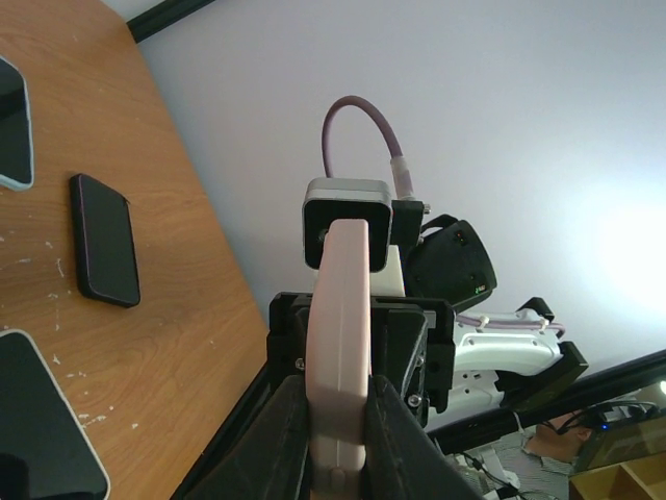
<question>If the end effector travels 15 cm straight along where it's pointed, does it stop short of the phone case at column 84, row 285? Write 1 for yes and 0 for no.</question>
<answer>1</answer>
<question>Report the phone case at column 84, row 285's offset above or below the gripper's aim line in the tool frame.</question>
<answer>12.3 cm down</answer>
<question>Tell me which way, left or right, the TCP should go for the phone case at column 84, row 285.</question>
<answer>left</answer>
